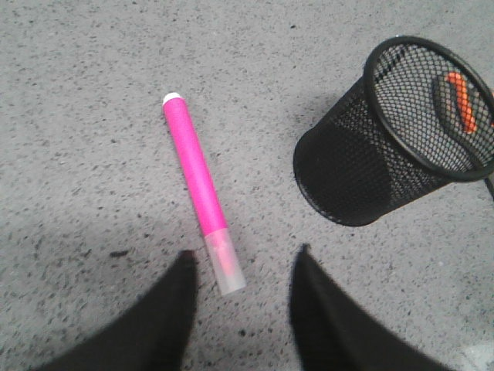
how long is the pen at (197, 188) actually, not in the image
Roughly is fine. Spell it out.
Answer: Thirteen centimetres.
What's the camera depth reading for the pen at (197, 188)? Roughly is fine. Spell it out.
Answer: Twenty-three centimetres.
